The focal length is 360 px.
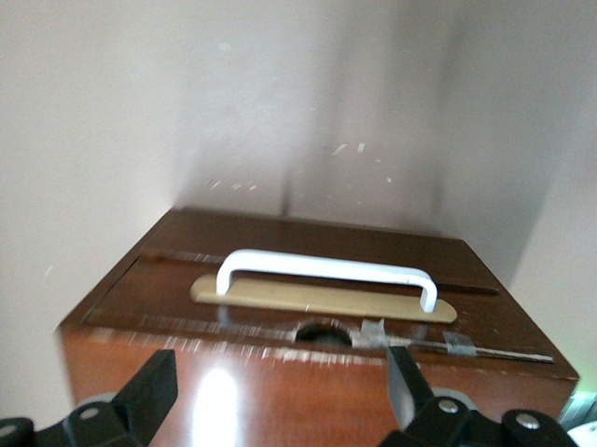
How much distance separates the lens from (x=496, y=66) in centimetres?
34.7

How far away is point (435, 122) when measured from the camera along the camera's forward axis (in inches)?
14.58

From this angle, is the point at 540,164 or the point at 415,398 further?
the point at 540,164

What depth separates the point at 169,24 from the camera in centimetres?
33.5

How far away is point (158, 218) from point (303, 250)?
0.186m

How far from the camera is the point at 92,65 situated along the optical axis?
35.0cm

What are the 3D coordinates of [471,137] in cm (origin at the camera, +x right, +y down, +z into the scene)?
(17.8, -9.5, 37.6)

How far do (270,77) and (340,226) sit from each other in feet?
0.572

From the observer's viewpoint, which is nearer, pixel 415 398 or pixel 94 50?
pixel 415 398

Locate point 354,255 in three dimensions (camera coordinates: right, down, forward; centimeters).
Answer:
(5.1, 2.7, 34.7)

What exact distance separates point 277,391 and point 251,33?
31.0 centimetres

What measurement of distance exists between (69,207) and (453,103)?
0.436 meters

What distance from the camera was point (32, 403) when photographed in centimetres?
54.7

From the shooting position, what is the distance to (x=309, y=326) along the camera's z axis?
0.248 m

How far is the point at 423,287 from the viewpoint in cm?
26.1

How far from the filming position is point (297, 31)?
1.105 feet

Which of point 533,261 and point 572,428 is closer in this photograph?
point 533,261
